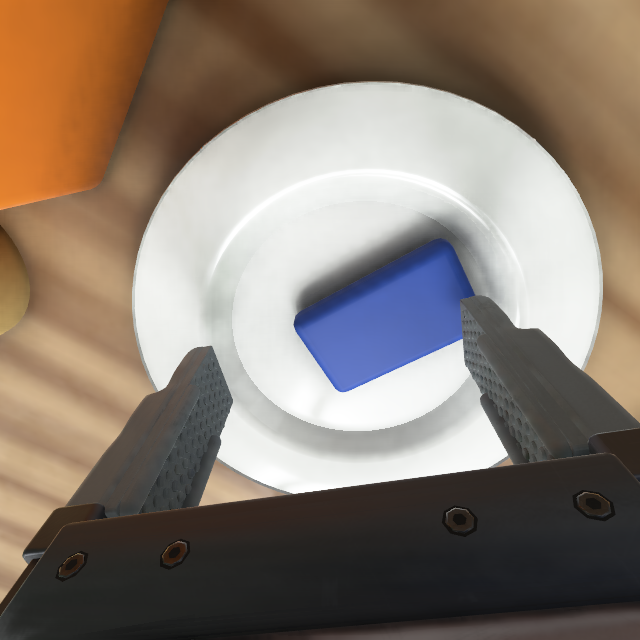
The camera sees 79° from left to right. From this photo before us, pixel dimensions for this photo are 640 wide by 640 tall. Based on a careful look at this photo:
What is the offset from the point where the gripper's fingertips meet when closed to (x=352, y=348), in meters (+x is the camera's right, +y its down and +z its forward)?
(0.007, -0.001, 0.018)

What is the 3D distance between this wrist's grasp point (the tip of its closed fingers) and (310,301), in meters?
0.04

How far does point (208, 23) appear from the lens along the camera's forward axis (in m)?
0.14

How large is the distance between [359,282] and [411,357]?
0.04 meters

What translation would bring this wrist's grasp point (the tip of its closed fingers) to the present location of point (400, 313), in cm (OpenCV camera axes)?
(2.7, -1.6, 1.0)

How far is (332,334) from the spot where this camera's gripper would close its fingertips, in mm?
17

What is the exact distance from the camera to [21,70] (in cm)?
9.2

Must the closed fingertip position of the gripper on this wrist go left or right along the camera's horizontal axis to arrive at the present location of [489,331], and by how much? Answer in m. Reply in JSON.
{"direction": "right", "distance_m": 0.044}

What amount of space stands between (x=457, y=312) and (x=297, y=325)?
0.222 ft

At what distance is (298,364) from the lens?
0.630 ft

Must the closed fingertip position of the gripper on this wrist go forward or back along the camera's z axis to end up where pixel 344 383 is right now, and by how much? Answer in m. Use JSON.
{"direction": "forward", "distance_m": 0.027}

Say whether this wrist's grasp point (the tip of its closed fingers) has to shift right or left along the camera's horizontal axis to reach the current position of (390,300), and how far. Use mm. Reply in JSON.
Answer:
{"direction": "right", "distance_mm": 22}

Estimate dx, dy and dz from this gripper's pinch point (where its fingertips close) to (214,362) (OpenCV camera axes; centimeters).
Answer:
(-4.8, 0.3, -0.2)

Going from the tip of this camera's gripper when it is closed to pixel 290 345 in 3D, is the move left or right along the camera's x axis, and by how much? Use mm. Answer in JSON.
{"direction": "left", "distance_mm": 21}

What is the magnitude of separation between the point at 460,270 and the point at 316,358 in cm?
7.2

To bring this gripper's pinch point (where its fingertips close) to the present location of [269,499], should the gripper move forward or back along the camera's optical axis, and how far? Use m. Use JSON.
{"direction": "back", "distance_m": 0.087}

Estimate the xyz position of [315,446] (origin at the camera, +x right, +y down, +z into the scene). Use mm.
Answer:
(-2, 67, 205)

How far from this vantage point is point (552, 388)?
0.288 ft

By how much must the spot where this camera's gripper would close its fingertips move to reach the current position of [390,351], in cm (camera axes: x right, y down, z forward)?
(2.4, 0.1, 1.8)

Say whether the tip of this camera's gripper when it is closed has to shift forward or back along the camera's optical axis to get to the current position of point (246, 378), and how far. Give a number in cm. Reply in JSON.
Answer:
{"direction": "forward", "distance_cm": 4.2}
